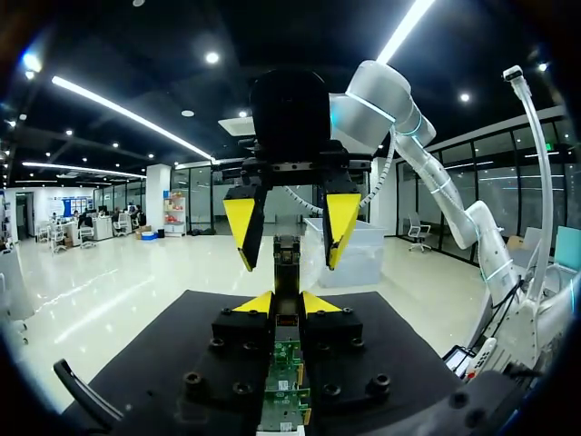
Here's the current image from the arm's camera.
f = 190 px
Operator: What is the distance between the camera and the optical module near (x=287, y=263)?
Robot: It's about 10.1cm away.
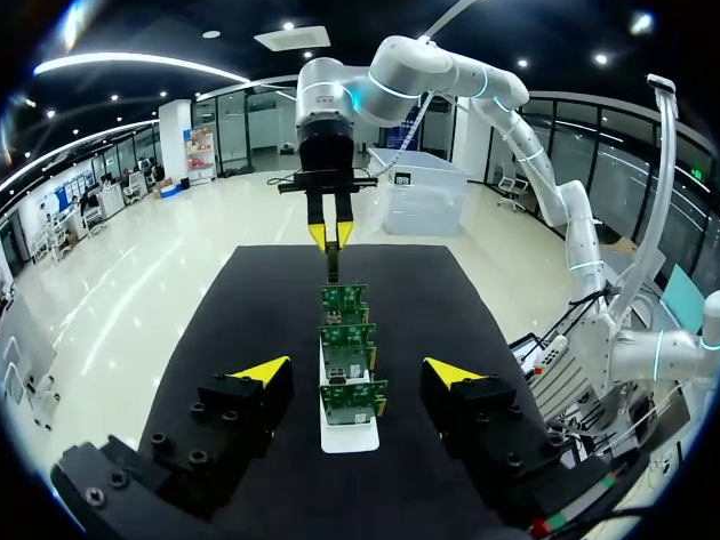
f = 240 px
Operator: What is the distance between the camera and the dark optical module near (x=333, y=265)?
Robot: It's about 31.1cm away.
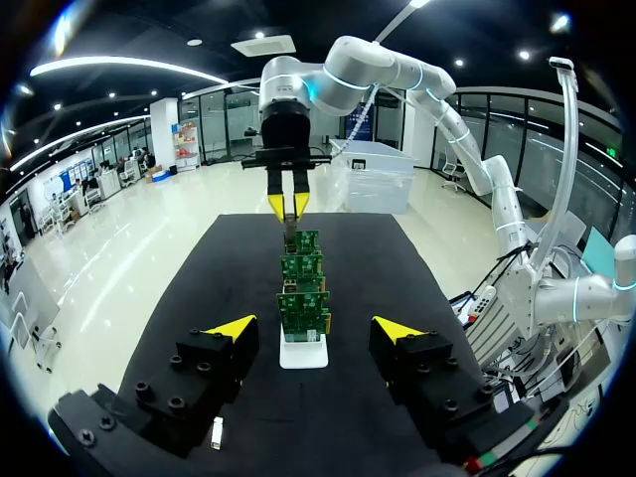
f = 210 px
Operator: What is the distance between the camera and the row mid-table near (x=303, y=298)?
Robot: It's about 25.3cm away.
